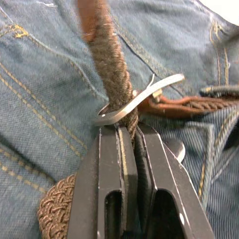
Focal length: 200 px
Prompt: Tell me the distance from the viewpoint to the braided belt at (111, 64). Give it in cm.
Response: ~7.8 centimeters

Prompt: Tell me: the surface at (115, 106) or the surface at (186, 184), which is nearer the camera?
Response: the surface at (186, 184)

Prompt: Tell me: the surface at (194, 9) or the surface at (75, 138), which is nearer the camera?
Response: the surface at (75, 138)

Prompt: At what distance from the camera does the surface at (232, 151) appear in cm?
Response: ~10.9 centimeters

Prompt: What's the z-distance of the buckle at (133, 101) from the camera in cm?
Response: ~8.1 centimeters

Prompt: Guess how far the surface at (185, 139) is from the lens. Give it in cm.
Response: ~9.5 centimeters

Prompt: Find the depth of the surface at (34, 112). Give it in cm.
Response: ~9.7 centimeters

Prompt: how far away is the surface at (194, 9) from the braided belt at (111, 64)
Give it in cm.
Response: ~22.1 centimeters

